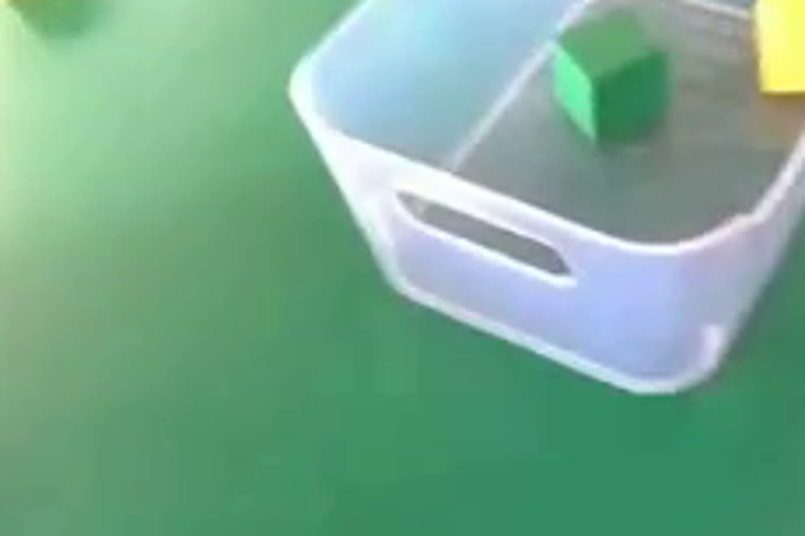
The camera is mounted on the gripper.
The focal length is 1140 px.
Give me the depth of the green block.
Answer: 38.0 cm
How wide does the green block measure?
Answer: 4.5 cm
